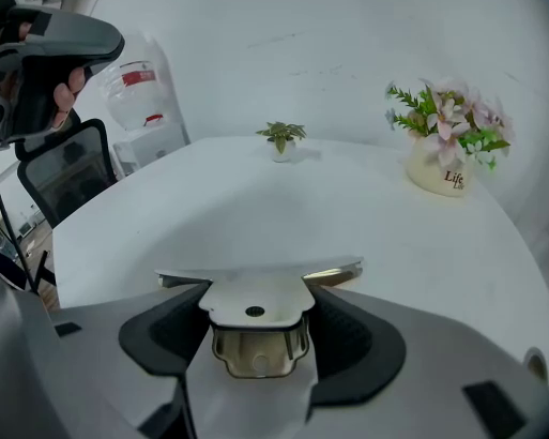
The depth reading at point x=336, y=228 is 18.0 cm.
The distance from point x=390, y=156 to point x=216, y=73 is 63.5 cm.
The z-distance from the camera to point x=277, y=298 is 9.2 cm.
